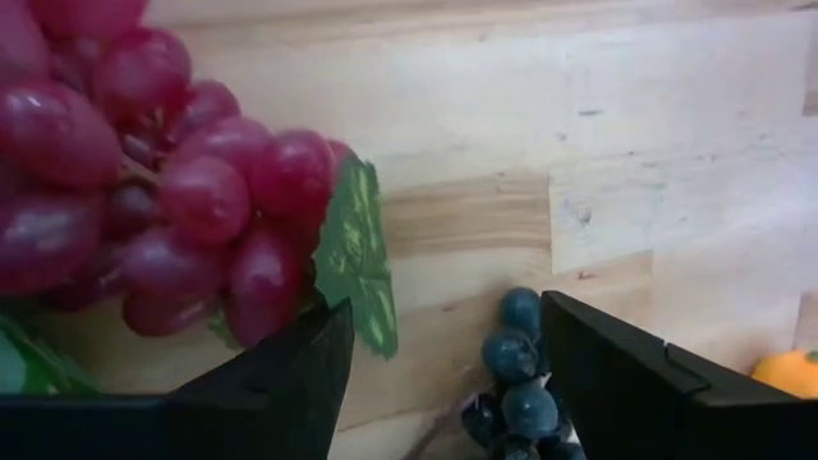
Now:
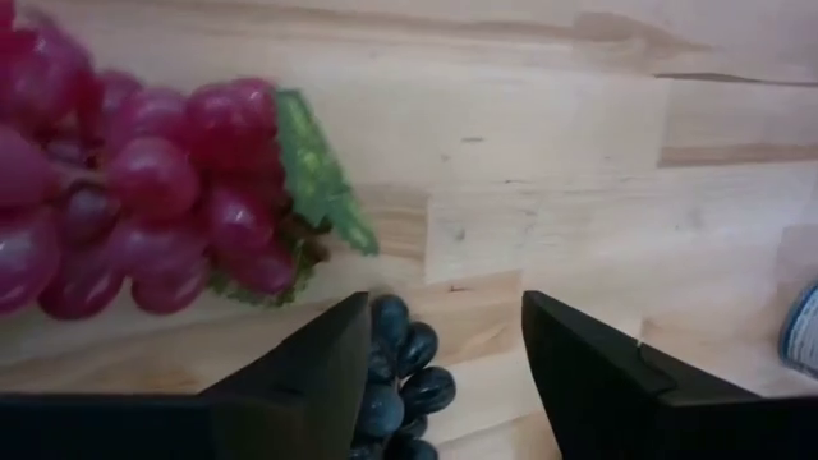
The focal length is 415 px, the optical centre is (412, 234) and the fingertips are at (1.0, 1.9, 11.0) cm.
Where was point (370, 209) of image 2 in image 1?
[488, 200]
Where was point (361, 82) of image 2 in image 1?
[468, 67]
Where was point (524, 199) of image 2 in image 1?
[650, 172]
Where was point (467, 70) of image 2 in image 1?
[577, 38]
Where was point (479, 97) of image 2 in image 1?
[593, 66]
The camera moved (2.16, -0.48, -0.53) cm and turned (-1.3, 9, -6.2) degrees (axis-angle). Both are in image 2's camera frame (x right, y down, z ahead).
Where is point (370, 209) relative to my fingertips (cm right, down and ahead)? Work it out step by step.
Same point in image 1: (488, 200)
Lens distortion: small
Without the rotation = (488, 200) rotated by (1.3, -9, 6.2) degrees = (426, 196)
Shift in x = 426 - 370 = 56 px
Pixels from centre = 426 - 412 = 14 px
Depth = (focal length * move right - pixels from centre * move ahead) / shift = (415 * 2.16 - 14 * (-0.53)) / 56 = (896.4 - (-7.42)) / 56 = 903.82 / 56 = 16.1 cm
Right of the camera = (x - centre x) * depth / focal length = (370 - 412) * 16.1 / 415 = -1.6 cm
Down from the camera = (y - centre y) * depth / focal length = (209 - 234) * 16.1 / 415 = -1.0 cm
Offset = (right, down, depth) - fingertips = (-1.6, -1.0, 16.1) - (1.0, 1.9, 11.0) = (-2.6, -2.9, 5.1) cm
Between the fingers? no
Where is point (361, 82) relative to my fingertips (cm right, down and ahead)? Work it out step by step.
Same point in image 1: (468, 67)
Lens distortion: small
Without the rotation = (468, 67) rotated by (1.3, -9, 6.2) degrees = (421, 62)
Shift in x = 421 - 361 = 60 px
Pixels from centre = 421 - 412 = 9 px
Depth = (focal length * move right - pixels from centre * move ahead) / shift = (415 * 2.16 - 9 * (-0.53)) / 60 = (896.4 - (-4.77)) / 60 = 901.17 / 60 = 15.0 cm
Right of the camera = (x - centre x) * depth / focal length = (361 - 412) * 15.0 / 415 = -1.8 cm
Down from the camera = (y - centre y) * depth / focal length = (82 - 234) * 15.0 / 415 = -5.5 cm
Offset = (right, down, depth) - fingertips = (-1.8, -5.5, 15.0) - (1.0, 1.9, 11.0) = (-2.8, -7.4, 4.0) cm
Between the fingers? no
